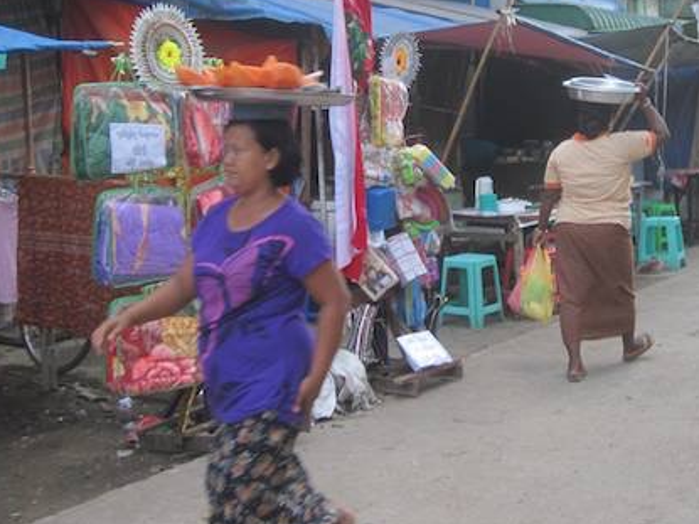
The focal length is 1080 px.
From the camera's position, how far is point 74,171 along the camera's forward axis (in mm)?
5477

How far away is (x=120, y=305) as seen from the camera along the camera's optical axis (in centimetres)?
538

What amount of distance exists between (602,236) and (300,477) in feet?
11.2

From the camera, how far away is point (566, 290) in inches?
251

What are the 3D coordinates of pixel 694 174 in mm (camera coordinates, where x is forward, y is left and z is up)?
(12039, -3874, 980)

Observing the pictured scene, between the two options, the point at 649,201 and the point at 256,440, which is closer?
the point at 256,440

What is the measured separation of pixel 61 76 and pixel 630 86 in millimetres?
5573

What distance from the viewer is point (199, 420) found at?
220 inches

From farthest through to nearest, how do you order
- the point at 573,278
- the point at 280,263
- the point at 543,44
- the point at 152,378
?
the point at 543,44
the point at 573,278
the point at 152,378
the point at 280,263

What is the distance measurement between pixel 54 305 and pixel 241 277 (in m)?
3.19

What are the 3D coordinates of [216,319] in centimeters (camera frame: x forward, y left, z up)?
(321, 39, -17)

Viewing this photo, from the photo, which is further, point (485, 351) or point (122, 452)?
point (485, 351)

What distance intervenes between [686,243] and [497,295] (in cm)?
492

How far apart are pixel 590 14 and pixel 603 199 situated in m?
7.97

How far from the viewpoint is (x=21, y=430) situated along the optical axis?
6015 mm

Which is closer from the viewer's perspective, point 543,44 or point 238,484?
point 238,484

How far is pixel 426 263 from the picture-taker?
6.65 metres

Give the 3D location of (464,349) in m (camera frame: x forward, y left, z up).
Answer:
(7.46, -0.79, -0.60)

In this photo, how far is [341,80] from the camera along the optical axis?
5685 mm

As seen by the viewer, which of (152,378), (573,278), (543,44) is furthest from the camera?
(543,44)

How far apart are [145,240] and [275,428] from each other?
7.57ft

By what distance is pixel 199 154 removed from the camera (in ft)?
17.8

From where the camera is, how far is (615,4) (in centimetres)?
1679
